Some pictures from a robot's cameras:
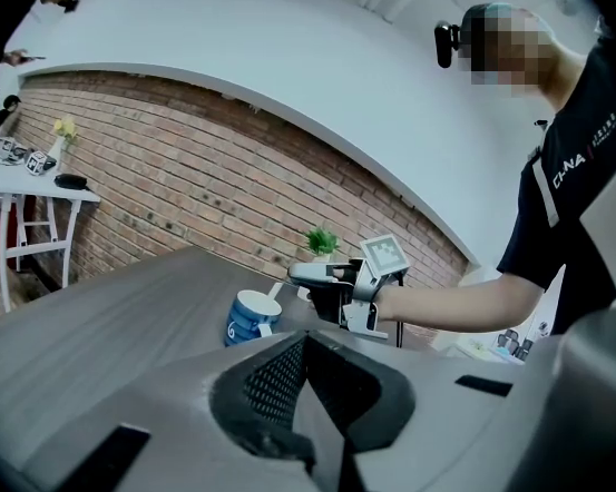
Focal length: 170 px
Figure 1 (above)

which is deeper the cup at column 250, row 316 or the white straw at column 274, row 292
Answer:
The white straw.
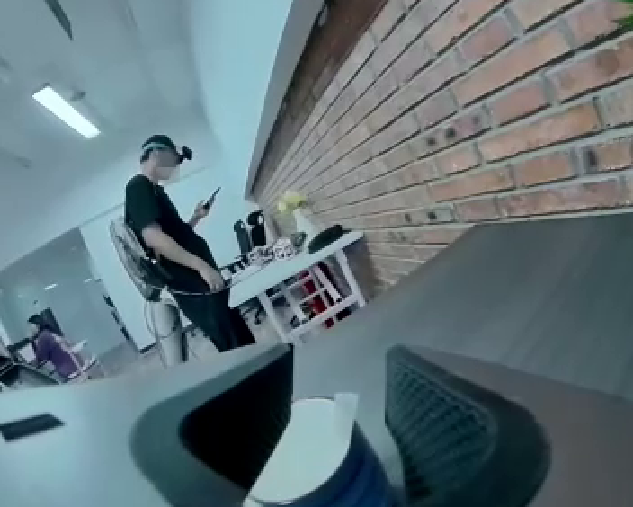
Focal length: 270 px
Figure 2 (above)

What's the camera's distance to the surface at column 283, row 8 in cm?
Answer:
Approximately 54.8 cm.
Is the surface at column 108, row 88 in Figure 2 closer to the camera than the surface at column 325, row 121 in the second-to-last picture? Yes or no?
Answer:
No.
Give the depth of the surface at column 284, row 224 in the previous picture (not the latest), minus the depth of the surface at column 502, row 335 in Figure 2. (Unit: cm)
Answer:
51.1 cm.
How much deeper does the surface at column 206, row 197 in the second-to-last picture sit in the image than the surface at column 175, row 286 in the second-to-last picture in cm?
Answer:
Approximately 34.4 cm.
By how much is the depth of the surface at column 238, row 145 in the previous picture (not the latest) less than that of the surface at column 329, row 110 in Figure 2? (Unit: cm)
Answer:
22.0 cm.
